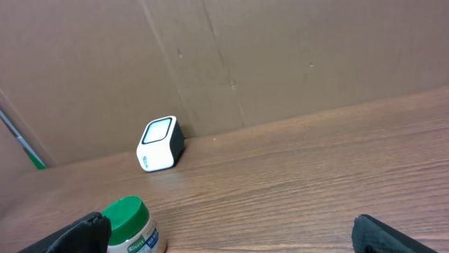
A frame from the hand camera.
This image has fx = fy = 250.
Query: Compute the lateral displacement of the jar from the center of the fingertips. (Unit: centimeters)
Result: It's 12.7 centimetres left.
Query: How far must the jaws travel forward to reach the level of the jar? (Unit: centimeters)
Result: 14.8 centimetres or so.
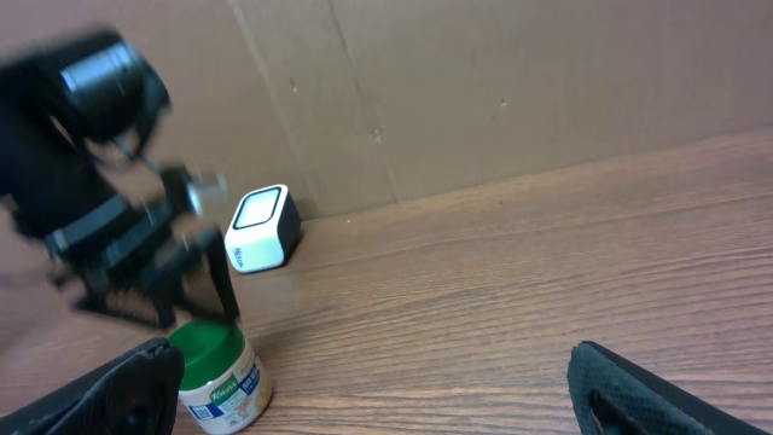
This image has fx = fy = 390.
Query: Compute the lateral displacement of the jar from the center of the fingertips. (Unit: centimeters)
Result: It's 12.6 centimetres left.
Query: How far must the jaws travel forward to reach the level of the jar? (Unit: centimeters)
Result: 14.8 centimetres or so.
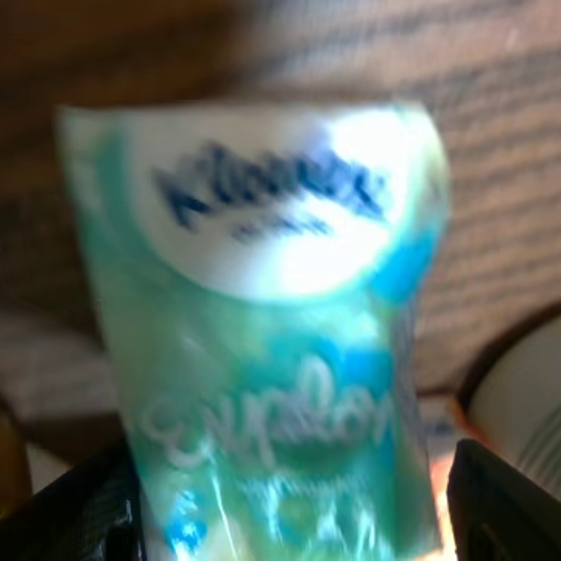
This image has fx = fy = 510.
Query: Compute the lateral displacement of the mint-green packet from the center of the fingertips. (Unit: centimeters)
Result: It's 0.4 centimetres left.
